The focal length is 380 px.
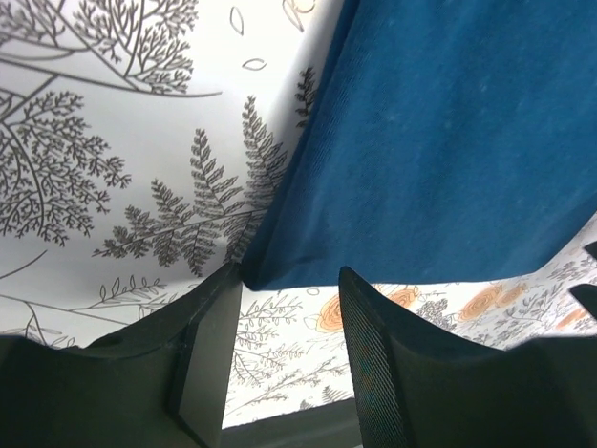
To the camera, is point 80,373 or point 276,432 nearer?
point 80,373

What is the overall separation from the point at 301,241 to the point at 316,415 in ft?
0.706

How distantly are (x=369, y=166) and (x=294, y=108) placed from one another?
1.48 inches

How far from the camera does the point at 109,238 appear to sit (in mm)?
119

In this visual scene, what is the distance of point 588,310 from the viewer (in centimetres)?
24.2

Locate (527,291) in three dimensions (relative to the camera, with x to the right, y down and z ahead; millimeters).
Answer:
(204, 60, 333)

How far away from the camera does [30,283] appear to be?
11.7 centimetres

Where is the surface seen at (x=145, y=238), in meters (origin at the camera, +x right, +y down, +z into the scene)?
(-0.051, 0.005, 0.125)

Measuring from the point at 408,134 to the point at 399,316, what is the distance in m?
0.074

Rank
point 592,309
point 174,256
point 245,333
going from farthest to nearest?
point 592,309
point 245,333
point 174,256

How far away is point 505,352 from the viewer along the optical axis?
0.128 feet

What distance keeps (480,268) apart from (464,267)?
0.019 metres

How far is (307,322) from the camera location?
0.204 metres

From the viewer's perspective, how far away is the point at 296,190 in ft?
0.433

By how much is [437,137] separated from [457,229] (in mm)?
66

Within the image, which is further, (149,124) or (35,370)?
(149,124)

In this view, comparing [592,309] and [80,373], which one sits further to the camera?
[592,309]

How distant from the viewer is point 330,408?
1.006ft

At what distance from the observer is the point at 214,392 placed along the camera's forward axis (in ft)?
0.332

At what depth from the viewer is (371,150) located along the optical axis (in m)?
0.135

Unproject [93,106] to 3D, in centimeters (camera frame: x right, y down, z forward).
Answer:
(-5.2, -3.0, 9.3)

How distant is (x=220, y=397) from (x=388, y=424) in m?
0.057

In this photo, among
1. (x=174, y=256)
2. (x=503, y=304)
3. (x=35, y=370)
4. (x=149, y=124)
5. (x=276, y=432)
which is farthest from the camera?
(x=503, y=304)
